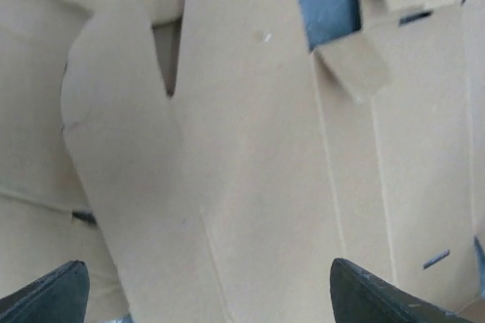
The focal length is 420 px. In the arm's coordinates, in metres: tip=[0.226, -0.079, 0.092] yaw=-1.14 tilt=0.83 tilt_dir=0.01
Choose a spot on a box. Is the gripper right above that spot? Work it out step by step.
Box: pixel (328, 153)
Where the gripper would land: (168, 247)
Offset right in the picture: about 0.111 m
Offset up in the picture: about 0.041 m
Picture right, in the arm's axes = (cos(yaw), sin(yaw)) = (cos(-1.14), sin(-1.14)) = (0.418, -0.909)
Picture up, in the arm's axes = (-sin(yaw), cos(yaw)) = (0.909, 0.418)
Move = offset right * picture right + offset up * picture up = 0.111 * (0.418, -0.909) + 0.041 * (0.909, 0.418) = (0.084, -0.084) m
Goal = tip + move = (0.226, -0.079) + (0.084, -0.084) = (0.310, -0.163) m
Length of the move = sqrt(0.084^2 + (-0.084)^2) = 0.119 m
Lined up (within 0.02 m)? 0.119 >= 0.02, so no
